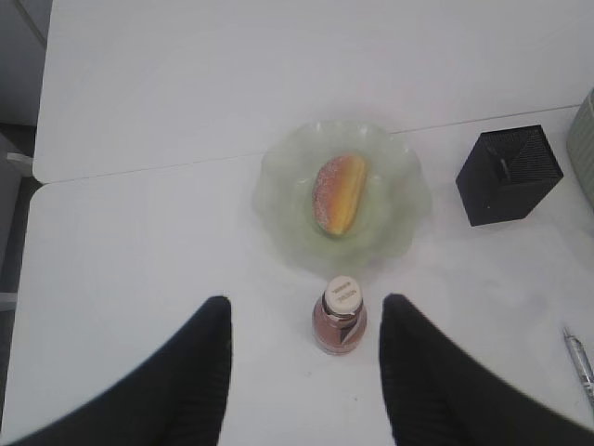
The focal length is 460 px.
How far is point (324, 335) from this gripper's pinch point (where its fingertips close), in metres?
0.361

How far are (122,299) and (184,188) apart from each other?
0.168 metres

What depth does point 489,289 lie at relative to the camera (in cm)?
55.6

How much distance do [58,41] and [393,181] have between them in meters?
0.617

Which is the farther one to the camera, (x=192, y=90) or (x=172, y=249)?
(x=192, y=90)

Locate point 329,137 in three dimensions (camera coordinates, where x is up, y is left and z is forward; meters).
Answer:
(0.095, -0.043, 0.619)

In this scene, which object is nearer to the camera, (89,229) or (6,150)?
(89,229)

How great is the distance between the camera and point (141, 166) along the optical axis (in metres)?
0.661

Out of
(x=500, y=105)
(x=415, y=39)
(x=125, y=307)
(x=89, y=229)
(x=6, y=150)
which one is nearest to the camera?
(x=125, y=307)

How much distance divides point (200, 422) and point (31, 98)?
1.535m

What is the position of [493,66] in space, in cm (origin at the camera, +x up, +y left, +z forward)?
(21.9, -30.2, 71.3)

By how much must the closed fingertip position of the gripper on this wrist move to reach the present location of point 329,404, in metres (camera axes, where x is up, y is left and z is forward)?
(-0.185, -0.033, 0.386)

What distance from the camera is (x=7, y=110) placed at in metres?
1.434

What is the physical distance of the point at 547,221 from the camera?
59.3cm

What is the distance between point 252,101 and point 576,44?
518 mm

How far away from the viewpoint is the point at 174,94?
2.359ft

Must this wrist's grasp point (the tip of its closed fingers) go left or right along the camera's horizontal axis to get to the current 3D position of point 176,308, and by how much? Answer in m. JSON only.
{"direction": "left", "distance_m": 0.151}

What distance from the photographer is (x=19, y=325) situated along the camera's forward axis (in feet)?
1.848

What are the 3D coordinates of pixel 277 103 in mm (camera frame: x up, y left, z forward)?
(160, 31, 702)

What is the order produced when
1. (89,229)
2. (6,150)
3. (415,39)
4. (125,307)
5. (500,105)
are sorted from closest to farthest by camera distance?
(125,307) → (89,229) → (500,105) → (415,39) → (6,150)

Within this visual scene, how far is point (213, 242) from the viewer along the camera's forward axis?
601 mm

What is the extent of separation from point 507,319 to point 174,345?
53.2 cm

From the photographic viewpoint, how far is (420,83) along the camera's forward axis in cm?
70.6

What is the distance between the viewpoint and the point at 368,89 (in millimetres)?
706

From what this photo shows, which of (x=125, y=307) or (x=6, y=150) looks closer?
(x=125, y=307)

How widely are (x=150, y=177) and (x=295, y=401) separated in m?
0.359

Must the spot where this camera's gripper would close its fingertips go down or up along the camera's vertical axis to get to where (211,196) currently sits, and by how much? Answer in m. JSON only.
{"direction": "up", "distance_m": 0.047}
